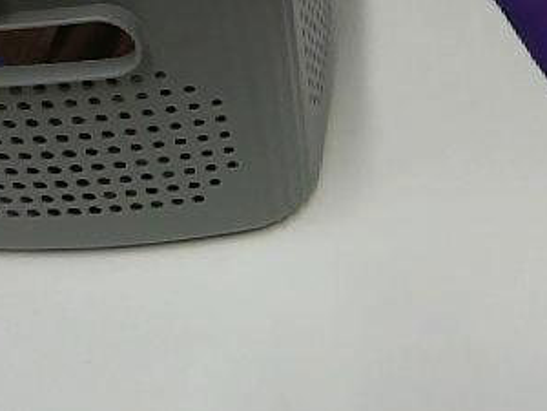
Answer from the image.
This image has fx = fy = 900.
The distance between the lens and the basket at [82, 97] is 40.2 centimetres.
Pixel [256, 254] appears at a camera distance of 47.5 centimetres.
A string stretched from pixel [50, 139] to the basket at [82, 97] would measure 3.3 centimetres.
Pixel [471, 232] is at a depth of 46.3 centimetres.
The distance between the camera and pixel [50, 139] comes out to 42.3 centimetres.
